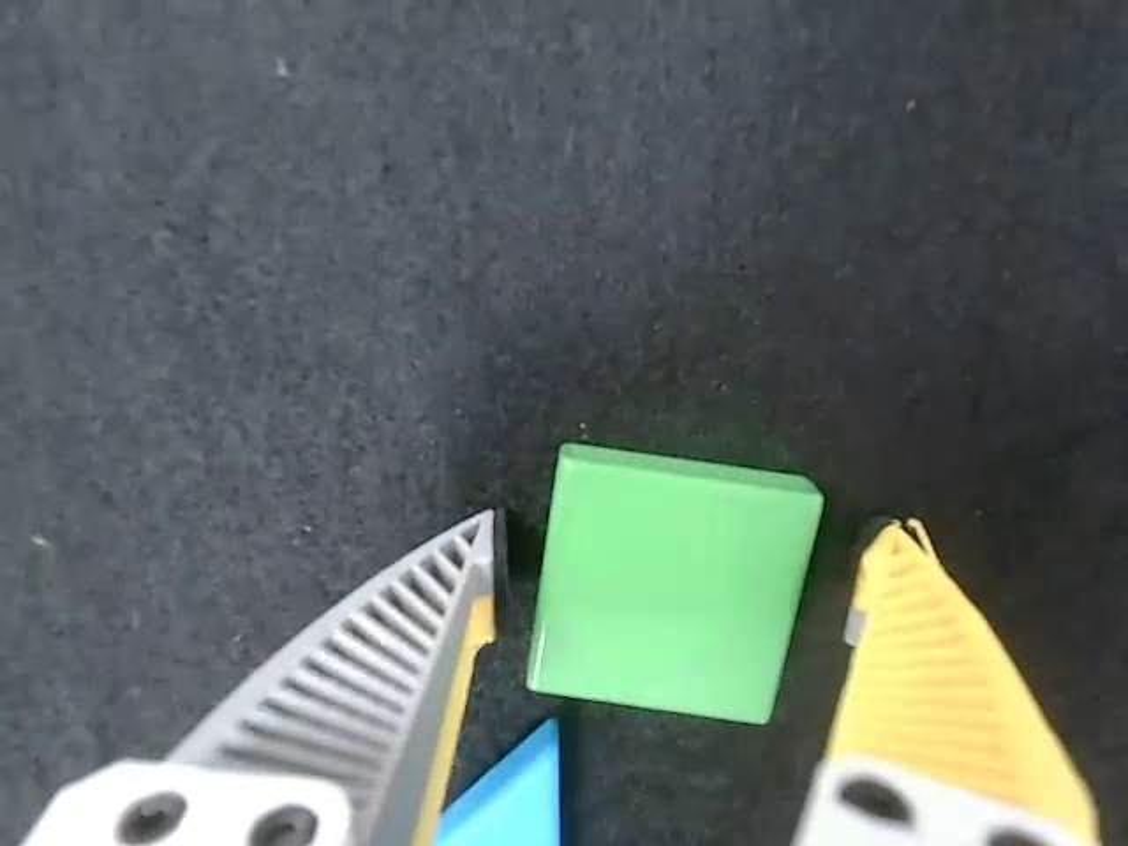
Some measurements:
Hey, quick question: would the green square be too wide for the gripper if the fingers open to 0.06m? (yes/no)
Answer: no
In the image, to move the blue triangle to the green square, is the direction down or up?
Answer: up
